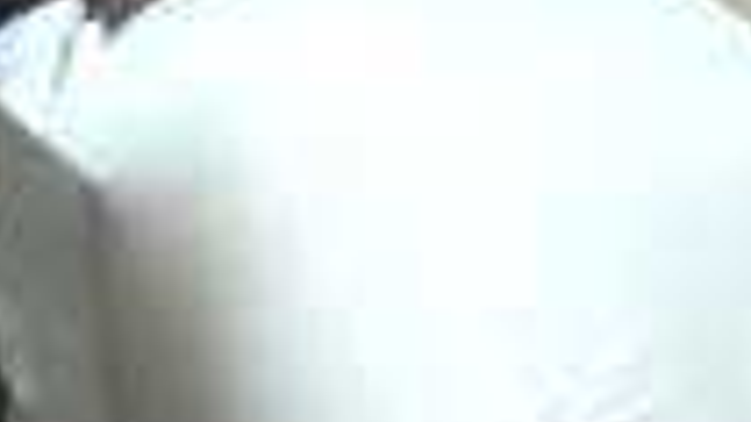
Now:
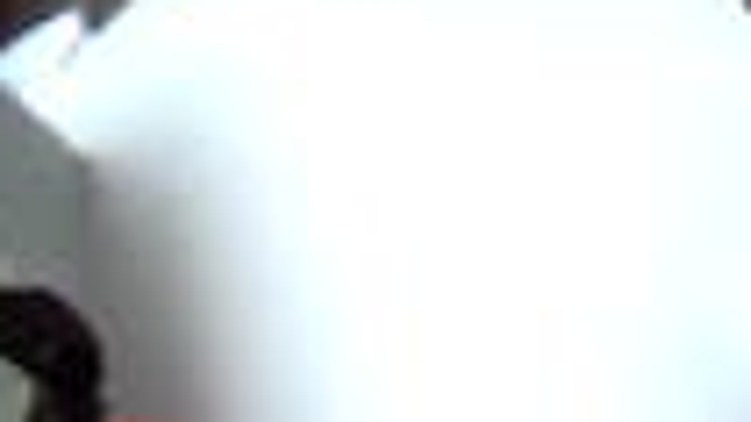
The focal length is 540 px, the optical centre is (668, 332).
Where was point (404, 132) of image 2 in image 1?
[443, 179]
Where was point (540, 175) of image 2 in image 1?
[583, 234]
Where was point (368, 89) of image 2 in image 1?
[404, 129]
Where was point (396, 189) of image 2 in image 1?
[436, 241]
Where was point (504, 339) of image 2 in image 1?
[547, 404]
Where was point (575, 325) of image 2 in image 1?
[618, 391]
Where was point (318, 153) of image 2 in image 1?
[351, 196]
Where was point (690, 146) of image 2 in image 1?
[731, 209]
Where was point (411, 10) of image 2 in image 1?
[449, 44]
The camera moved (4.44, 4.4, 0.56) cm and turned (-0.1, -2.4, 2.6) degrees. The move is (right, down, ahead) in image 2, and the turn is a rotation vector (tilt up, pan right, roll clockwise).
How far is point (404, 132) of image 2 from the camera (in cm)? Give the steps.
In image 1: (443, 179)
Lens distortion: too large to triangulate
Depth: about 35.0 cm
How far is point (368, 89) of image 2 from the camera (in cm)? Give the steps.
In image 1: (404, 129)
Lens distortion: too large to triangulate
Depth: about 34.9 cm
